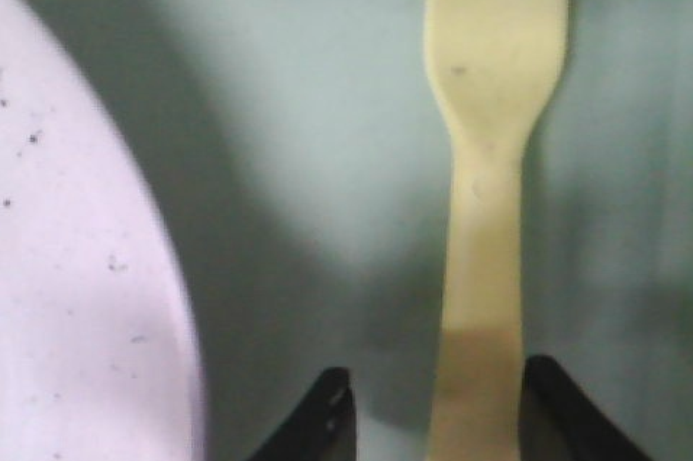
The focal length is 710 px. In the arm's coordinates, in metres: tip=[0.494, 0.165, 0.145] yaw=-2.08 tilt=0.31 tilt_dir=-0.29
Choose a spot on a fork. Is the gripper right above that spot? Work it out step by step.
Fork: pixel (495, 32)
Spot straight below the gripper: (457, 392)
Error right in the image ≈ 0.008 m
Error up in the image ≈ 0.065 m
Image right, in the arm's axes = (cos(yaw), sin(yaw)) = (cos(-2.08), sin(-2.08)) = (-0.487, -0.873)
Image up, in the arm's axes = (-sin(yaw), cos(yaw)) = (0.873, -0.487)
Move = error right · image right + error up · image up = 0.008 · (-0.487, -0.873) + 0.065 · (0.873, -0.487) = (0.053, -0.039) m
New position = tip + move = (0.494, 0.165) + (0.053, -0.039) = (0.547, 0.126) m
Distance to move = √(0.053² + (-0.039)²) = 0.066 m
Lined up (within 0.02 m)? 0.066 ≥ 0.02, so no
